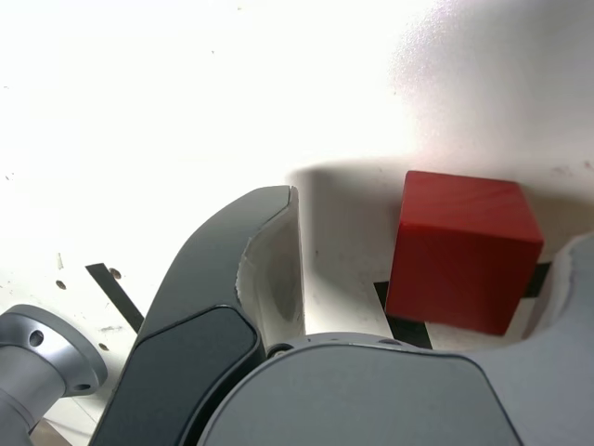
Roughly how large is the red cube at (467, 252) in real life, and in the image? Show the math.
True size ≈ 5.4 cm
Endpoints: (456, 327), (479, 178)
Apparent size = √((479 - 456)² + (327 - 178)²) = 151 px
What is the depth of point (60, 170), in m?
0.205
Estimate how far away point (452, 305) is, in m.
0.119
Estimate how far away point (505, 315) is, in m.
0.115
